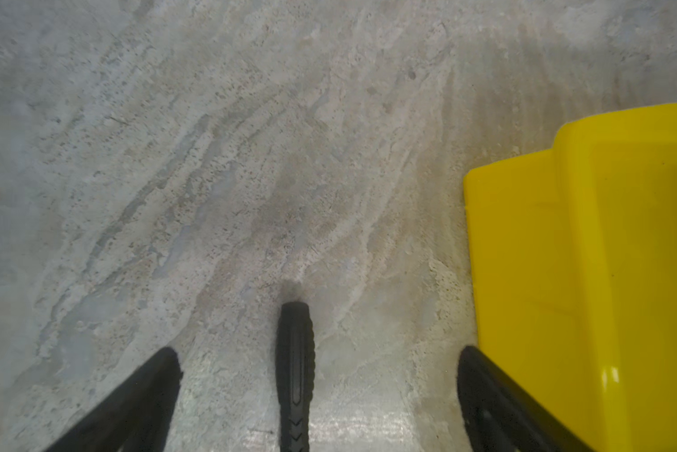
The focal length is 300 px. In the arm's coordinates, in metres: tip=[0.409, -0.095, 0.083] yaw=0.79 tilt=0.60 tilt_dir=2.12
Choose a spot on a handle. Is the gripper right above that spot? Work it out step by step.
Handle: at (294, 379)
Going straight down, the gripper lands at: (297, 311)
Error right in the image ≈ -0.002 m
Error up in the image ≈ -0.030 m
Image right, in the arm's axes = (cos(yaw), sin(yaw)) = (cos(0.79), sin(0.79)) = (0.704, 0.710)
Image up, in the arm's axes = (-sin(yaw), cos(yaw)) = (-0.710, 0.704)
Move = error right × image right + error up × image up = -0.002 × (0.704, 0.710) + (-0.030) × (-0.710, 0.704) = (0.020, -0.023) m
New position = tip + move = (0.409, -0.095) + (0.020, -0.023) = (0.429, -0.118) m
Length of the move = √(0.020² + (-0.023)²) = 0.030 m
Lined up (within 0.02 m)? 0.030 ≥ 0.02, so no
